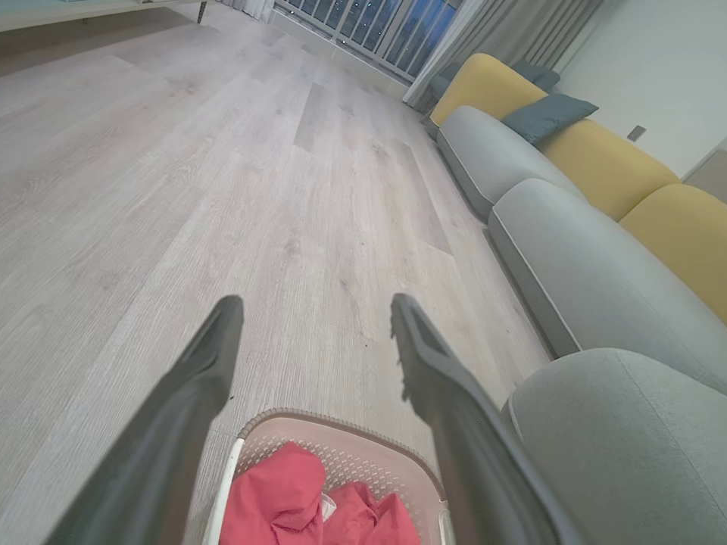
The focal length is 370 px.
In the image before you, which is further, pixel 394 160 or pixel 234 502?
pixel 394 160

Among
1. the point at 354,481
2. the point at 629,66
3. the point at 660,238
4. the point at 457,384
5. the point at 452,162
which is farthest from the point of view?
the point at 629,66

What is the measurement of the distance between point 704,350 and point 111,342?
1334mm

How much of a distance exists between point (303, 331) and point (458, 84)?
2852 mm

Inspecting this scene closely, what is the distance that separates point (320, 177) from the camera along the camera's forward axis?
1.435m

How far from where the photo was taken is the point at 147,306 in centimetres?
64.4

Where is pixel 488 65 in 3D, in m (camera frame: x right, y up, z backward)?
(0.933, 1.556, -2.804)

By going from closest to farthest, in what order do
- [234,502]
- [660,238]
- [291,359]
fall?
[234,502]
[291,359]
[660,238]

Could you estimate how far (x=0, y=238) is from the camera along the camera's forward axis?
22.66 inches

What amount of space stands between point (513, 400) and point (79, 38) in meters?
1.846

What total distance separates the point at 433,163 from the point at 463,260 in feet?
3.824

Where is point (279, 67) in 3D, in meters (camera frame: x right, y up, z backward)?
(-0.558, 1.352, -2.346)

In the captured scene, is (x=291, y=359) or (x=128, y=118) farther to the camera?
(x=128, y=118)

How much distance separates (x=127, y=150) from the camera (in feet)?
3.047

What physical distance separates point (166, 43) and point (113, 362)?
1753 millimetres

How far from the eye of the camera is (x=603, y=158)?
2211 mm

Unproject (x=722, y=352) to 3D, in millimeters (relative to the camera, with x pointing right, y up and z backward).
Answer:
(942, -210, -1026)

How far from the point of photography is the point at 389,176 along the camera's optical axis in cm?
187.3

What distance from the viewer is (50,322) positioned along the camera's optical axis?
20.90 inches

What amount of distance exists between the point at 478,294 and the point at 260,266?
0.843m

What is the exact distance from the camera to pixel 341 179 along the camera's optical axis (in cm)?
152.9

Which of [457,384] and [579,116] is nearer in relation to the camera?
[457,384]

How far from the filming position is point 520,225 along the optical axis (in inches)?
66.50
